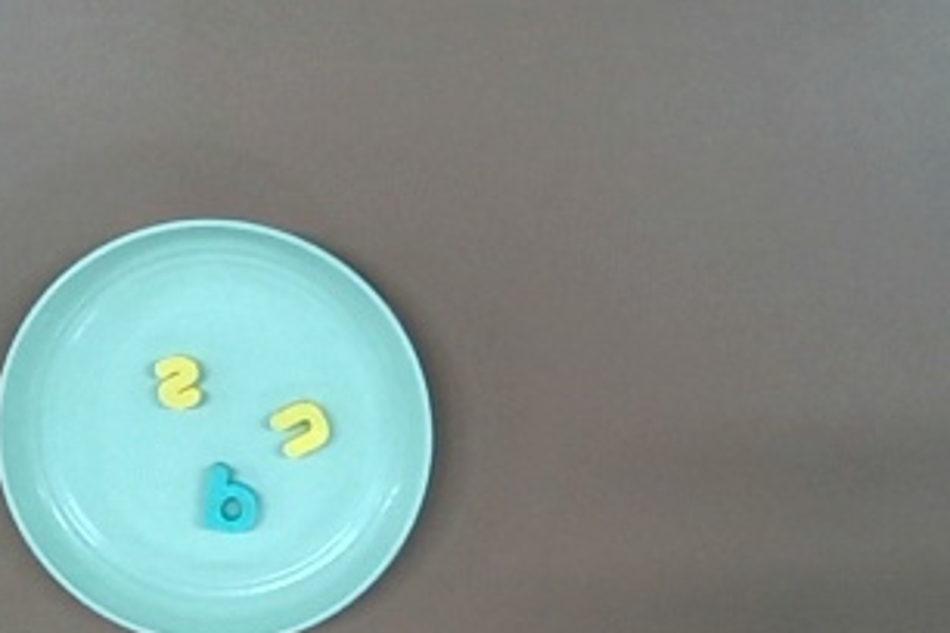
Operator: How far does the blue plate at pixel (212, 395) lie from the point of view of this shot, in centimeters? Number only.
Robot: 55.9
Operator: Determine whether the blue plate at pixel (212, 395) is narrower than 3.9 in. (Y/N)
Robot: N
